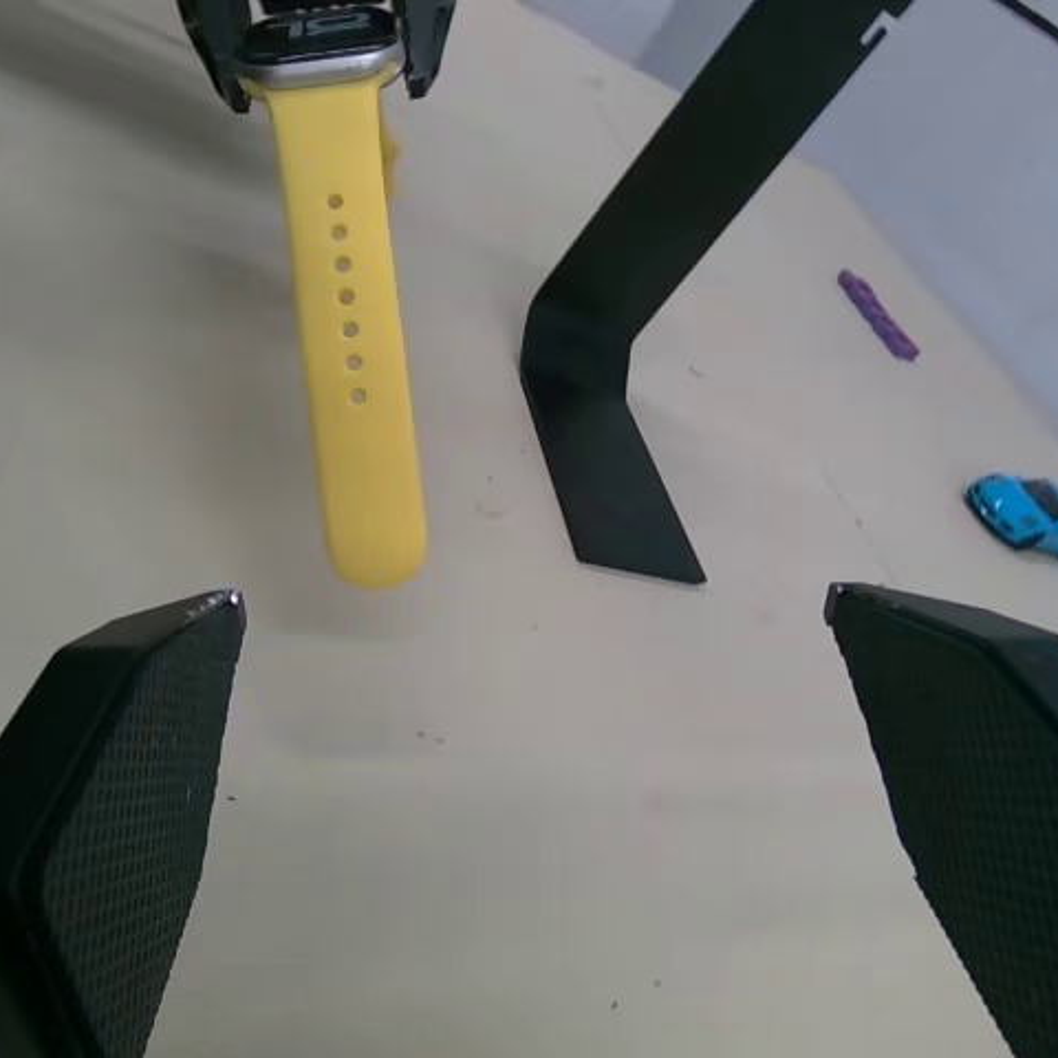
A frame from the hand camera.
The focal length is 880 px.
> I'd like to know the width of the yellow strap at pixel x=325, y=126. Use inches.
0.7 inches
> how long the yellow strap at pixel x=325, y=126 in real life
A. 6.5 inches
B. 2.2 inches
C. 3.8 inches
C. 3.8 inches
